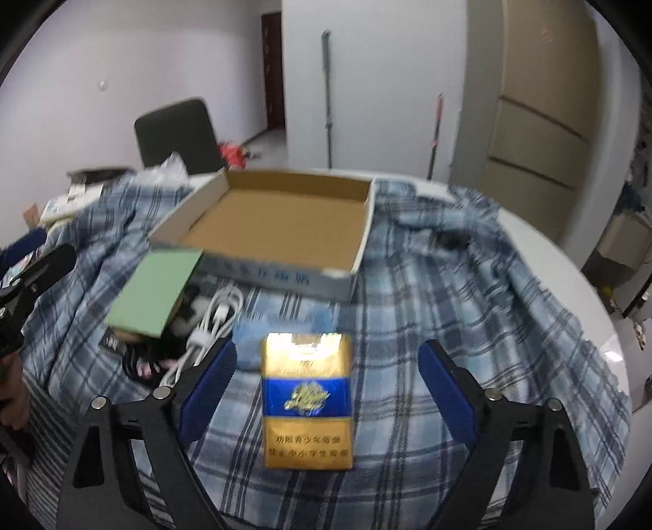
Question: What's the length of the vector from the glossy gold-and-blue pack seen at (x=308, y=403) to the plaid cloth seen at (x=428, y=309)? Measure in centimeters. Roughly is fine. Answer in a sentence.
Answer: I'd say 14 centimeters.

Question: What's the length of the vector from the spot at pixel (x=227, y=104) to the spot at pixel (x=440, y=89)? Measure in centimeters. Roughly is fine. Answer in a sentence.
Answer: I'd say 259 centimeters.

Question: What's the length of the vector from the spot at pixel (x=432, y=326) to the spot at pixel (x=385, y=145)? Measure in centimeters. Roughly is fine. Answer in a sentence.
Answer: I'd say 127 centimeters.

Question: What's the length of the vector from the spot at pixel (x=361, y=255) to the spot at pixel (x=113, y=244)? Measure in centimeters. Roughly is fine. Answer in a sentence.
Answer: I'd say 36 centimeters.

